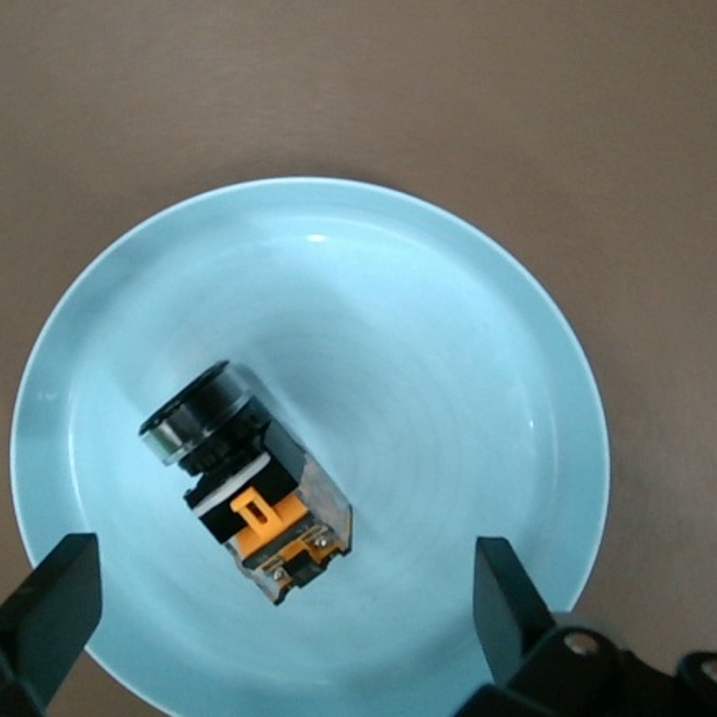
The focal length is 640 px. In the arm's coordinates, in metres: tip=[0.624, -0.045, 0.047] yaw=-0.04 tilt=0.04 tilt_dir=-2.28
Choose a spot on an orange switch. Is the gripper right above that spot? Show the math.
Orange switch: pixel (251, 496)
Going straight down, the gripper lands at: (293, 535)
Error right in the picture ≈ -0.012 m
Error up in the picture ≈ 0.013 m
Picture right, in the arm's axes = (cos(yaw), sin(yaw)) = (cos(-0.04), sin(-0.04)) = (0.999, -0.040)
Picture up, in the arm's axes = (-sin(yaw), cos(yaw)) = (0.040, 0.999)
Move = error right * picture right + error up * picture up = -0.012 * (0.999, -0.040) + 0.013 * (0.040, 0.999) = (-0.011, 0.013) m
New position = tip + move = (0.624, -0.045) + (-0.011, 0.013) = (0.613, -0.032) m
Length of the move = sqrt((-0.011)^2 + 0.013^2) = 0.017 m
Lined up (within 0.02 m)? 0.017 < 0.02, so yes
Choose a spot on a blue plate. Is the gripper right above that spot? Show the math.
Blue plate: pixel (543, 342)
Going straight down, the gripper lands at: (293, 535)
Error right in the picture ≈ 0.077 m
Error up in the picture ≈ 0.053 m
Picture right, in the arm's axes = (cos(yaw), sin(yaw)) = (cos(-0.04), sin(-0.04)) = (0.999, -0.040)
Picture up, in the arm's axes = (-sin(yaw), cos(yaw)) = (0.040, 0.999)
Move = error right * picture right + error up * picture up = 0.077 * (0.999, -0.040) + 0.053 * (0.040, 0.999) = (0.079, 0.050) m
New position = tip + move = (0.624, -0.045) + (0.079, 0.050) = (0.703, 0.005) m
Length of the move = sqrt(0.079^2 + 0.050^2) = 0.093 m
Lined up (within 0.02 m)? 0.093 >= 0.02, so no
